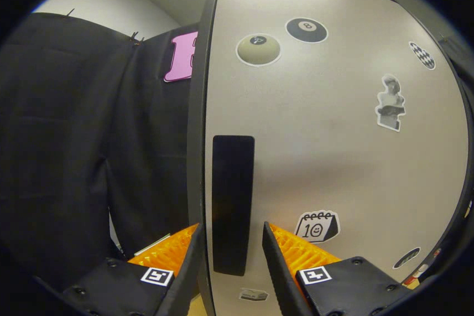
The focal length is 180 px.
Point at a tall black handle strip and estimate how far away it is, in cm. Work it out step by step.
Pixel: (233, 204)
Endpoints: (211, 204), (251, 206)
Size in pixels = √((251 − 211)² + (206 − 204)²) = 40 px
True size ≈ 3.4 cm
Depth = focal length × true size ÷ size in pixels = 180 × 3.4 ÷ 40 = 15.3 cm
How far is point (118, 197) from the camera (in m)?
0.738
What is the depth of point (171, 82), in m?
0.700
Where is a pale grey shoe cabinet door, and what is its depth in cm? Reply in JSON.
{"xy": [342, 157], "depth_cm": 13.2}
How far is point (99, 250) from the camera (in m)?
0.494
